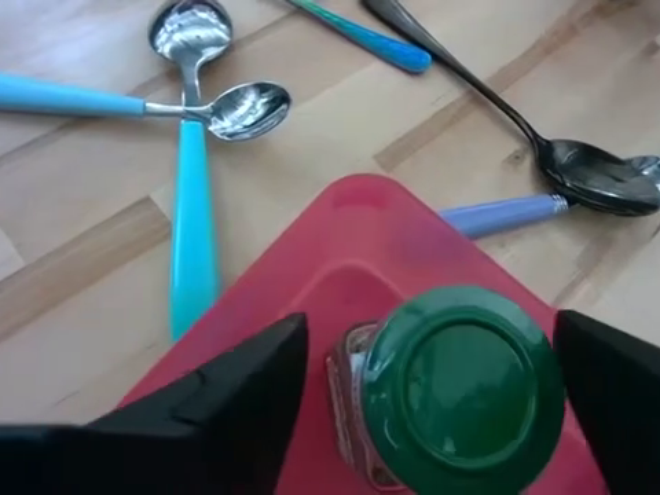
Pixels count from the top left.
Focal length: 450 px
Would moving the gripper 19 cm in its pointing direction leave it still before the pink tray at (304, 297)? No
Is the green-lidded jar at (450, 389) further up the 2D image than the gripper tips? No
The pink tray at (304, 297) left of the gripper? Yes
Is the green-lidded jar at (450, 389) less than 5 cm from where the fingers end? Yes
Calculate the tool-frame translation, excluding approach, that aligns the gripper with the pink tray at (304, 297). Left 4.8 cm, then down 3.0 cm
